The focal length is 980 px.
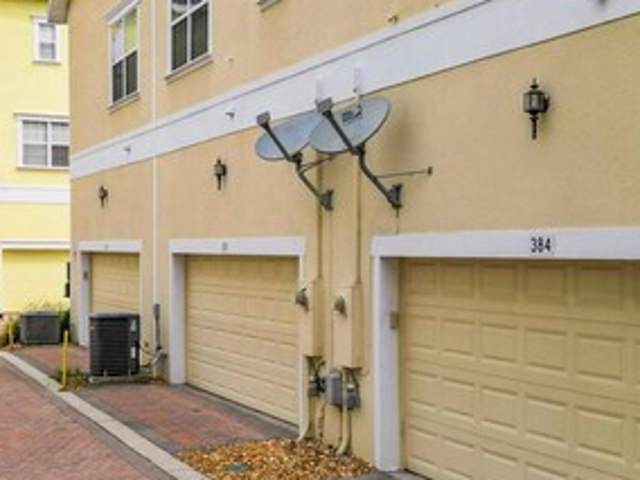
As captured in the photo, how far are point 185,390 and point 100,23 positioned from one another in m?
8.64

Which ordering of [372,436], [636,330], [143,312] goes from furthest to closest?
[143,312] > [372,436] > [636,330]

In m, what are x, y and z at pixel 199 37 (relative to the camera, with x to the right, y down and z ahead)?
(-1.86, -3.07, 15.11)

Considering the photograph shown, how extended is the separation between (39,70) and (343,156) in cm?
2401

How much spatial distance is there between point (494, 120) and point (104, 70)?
42.8 ft

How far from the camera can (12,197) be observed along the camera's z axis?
31283 mm

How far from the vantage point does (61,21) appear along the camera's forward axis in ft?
76.7

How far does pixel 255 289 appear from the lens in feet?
44.1

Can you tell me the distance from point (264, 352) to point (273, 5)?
4.50 metres

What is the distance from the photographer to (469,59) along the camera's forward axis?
8776 millimetres

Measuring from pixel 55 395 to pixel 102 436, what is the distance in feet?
10.8

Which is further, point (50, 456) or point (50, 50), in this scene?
point (50, 50)

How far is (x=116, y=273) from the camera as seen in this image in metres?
19.5

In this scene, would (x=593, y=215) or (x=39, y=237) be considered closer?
(x=593, y=215)

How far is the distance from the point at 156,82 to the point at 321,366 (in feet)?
24.7

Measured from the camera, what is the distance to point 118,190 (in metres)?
18.8

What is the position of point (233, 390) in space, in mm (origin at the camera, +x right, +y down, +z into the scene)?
(-1283, 2228, 14213)

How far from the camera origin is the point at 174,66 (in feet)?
52.8

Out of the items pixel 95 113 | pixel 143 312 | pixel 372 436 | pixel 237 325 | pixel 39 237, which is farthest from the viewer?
pixel 39 237

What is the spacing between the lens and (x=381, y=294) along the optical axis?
1000 cm

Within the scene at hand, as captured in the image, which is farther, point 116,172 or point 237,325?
point 116,172

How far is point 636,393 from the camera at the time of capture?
7.21 m

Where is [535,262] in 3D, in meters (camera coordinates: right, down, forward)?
(1.76, 0.20, 8.23)
